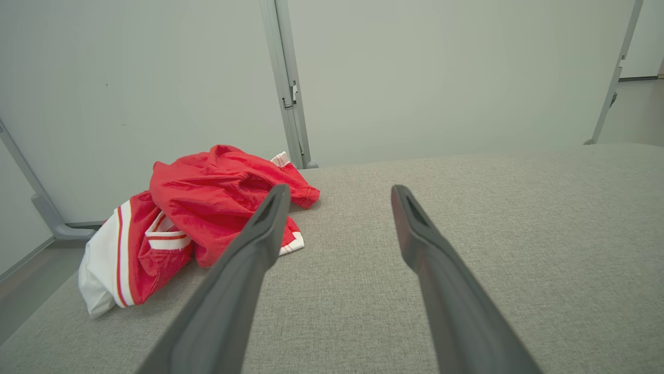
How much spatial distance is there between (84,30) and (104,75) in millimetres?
112

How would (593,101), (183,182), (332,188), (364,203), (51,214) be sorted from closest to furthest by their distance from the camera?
1. (183,182)
2. (364,203)
3. (332,188)
4. (593,101)
5. (51,214)

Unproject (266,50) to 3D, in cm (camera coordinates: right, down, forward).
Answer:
(-16.5, -32.7, 63.5)

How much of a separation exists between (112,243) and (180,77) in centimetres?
56.3

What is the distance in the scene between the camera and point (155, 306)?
23.5cm

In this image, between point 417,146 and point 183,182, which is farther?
point 417,146

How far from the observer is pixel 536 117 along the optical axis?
0.721 m

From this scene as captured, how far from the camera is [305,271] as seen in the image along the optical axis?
247 mm

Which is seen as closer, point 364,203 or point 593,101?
point 364,203

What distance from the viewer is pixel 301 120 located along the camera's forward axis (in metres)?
0.728

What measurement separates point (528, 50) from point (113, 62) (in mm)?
1085

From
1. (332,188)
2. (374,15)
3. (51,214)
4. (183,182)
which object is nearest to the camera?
(183,182)

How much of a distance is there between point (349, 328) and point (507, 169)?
34.7cm

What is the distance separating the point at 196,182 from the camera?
272 millimetres

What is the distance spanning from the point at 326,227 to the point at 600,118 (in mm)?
946

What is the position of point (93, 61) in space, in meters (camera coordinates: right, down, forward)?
(-0.627, -0.312, 0.633)

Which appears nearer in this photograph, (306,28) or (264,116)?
(306,28)

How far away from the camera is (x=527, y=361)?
4.9 cm

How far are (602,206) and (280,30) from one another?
0.691m

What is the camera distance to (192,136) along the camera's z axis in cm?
73.4

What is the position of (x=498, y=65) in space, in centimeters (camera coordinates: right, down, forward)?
(44.2, -30.3, 65.7)

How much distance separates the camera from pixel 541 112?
714 millimetres

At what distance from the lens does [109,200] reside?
83.0 cm
